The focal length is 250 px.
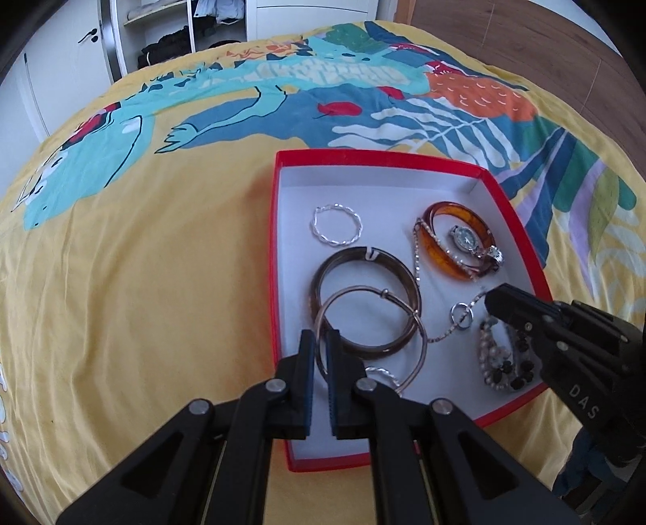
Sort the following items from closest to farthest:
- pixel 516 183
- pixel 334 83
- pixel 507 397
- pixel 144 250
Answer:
pixel 507 397 < pixel 144 250 < pixel 516 183 < pixel 334 83

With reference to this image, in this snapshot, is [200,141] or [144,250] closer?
[144,250]

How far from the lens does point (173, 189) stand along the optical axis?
0.195 meters

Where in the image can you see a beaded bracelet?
[496,359]

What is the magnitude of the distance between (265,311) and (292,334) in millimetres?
23

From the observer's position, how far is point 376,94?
323 millimetres

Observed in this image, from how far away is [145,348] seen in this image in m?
0.131

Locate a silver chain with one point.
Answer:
(464,315)

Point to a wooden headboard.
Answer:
(504, 36)

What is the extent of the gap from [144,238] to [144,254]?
17 millimetres

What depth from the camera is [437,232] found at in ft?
0.620

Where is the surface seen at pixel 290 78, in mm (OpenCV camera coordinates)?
(-54, -352, 348)

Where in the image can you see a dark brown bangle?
(323, 275)

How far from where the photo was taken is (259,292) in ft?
0.511

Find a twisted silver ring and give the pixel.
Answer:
[337,227]

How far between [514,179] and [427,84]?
31.9 centimetres

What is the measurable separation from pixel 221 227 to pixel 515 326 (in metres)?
0.217

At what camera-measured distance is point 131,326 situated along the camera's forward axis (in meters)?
0.137

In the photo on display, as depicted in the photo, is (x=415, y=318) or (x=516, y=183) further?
(x=516, y=183)

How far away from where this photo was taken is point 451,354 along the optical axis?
0.145m

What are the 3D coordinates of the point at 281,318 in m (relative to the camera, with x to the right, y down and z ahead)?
(-0.023, 0.028, 0.148)

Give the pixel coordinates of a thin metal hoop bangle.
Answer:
[420,343]

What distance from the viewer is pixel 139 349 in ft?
0.427
